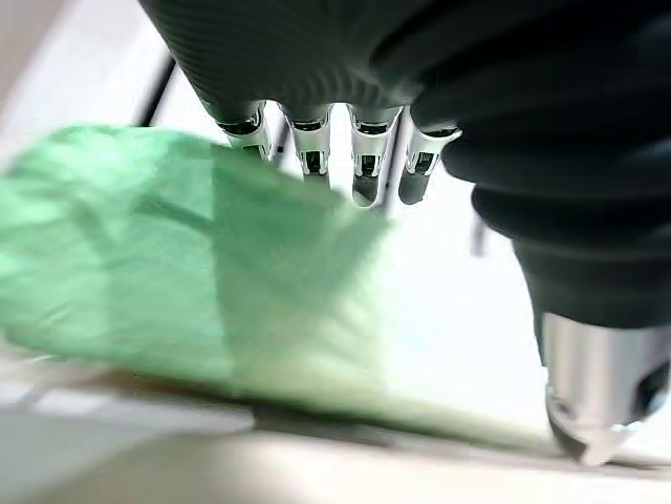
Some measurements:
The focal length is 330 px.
Please report the distance between the lens and the point at x=337, y=405.
Answer:
11.1 cm
Depth of the point at x=163, y=228 from the viewer?
Answer:
10.1 cm
Which is at a greater distance from the camera, the point at x=280, y=57 or the point at x=411, y=351?
Answer:
the point at x=411, y=351
Estimate, in the real 3D scene, the distance from the point at x=280, y=57 to the point at x=182, y=91.
Answer:
17.0 cm
Which one is more in the foreground, the point at x=182, y=91 or the point at x=131, y=369?
Answer:
the point at x=131, y=369
What's the camera's distance to the point at x=69, y=473?
Answer:
8.5 cm
